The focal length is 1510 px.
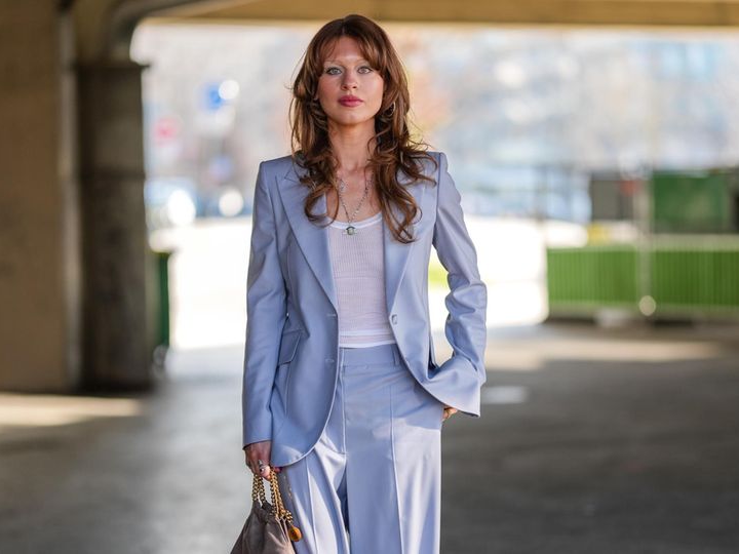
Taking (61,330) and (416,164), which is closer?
(416,164)

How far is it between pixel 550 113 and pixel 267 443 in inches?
2894

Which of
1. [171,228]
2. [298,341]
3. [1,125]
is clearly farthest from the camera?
[171,228]

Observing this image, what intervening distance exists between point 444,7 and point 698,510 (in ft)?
46.9

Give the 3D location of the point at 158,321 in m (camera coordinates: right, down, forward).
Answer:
(-2.22, 0.47, 15.92)

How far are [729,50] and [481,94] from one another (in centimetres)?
1585

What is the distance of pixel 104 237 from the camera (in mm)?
14119

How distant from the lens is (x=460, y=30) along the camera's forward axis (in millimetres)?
22608

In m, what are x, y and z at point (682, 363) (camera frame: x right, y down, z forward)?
(3.22, 0.89, 15.67)

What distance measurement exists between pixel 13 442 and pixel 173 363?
5702mm

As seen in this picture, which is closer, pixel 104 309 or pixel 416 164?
pixel 416 164

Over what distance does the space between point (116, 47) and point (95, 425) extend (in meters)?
4.10

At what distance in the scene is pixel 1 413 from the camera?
1240 centimetres

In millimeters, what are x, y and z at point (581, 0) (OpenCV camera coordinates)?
(3123, -4076, 22360)

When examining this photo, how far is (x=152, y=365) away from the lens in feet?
48.1

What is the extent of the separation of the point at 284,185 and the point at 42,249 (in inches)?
393

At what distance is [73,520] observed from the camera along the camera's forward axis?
7972 millimetres

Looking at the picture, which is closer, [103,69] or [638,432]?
[638,432]

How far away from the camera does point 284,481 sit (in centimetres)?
391

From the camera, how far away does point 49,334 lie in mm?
13666

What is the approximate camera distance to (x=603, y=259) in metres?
21.1

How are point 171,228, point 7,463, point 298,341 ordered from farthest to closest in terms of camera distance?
point 171,228 → point 7,463 → point 298,341

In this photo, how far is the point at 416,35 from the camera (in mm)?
59108
